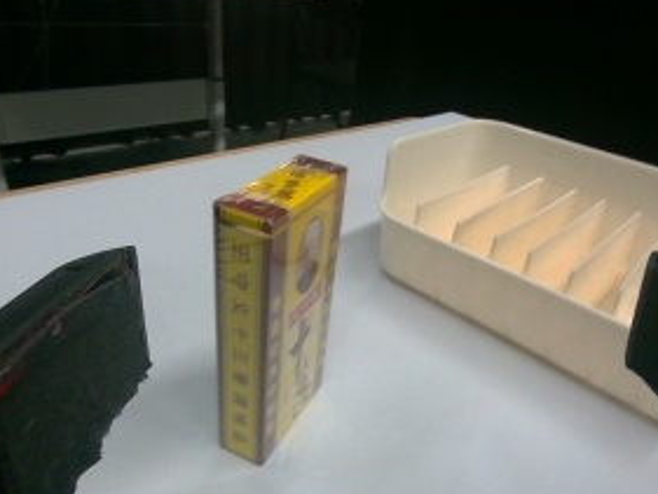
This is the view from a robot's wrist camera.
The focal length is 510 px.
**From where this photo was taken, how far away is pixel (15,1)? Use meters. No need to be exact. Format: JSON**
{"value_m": 1.65}

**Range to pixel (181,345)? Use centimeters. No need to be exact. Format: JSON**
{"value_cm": 29}

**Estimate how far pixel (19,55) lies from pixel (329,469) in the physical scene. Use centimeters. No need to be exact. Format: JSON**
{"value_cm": 190}

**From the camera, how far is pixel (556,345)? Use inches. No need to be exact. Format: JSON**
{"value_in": 11}

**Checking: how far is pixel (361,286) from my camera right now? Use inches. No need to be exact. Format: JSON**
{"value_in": 14}

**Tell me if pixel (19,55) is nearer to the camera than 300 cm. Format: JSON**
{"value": true}

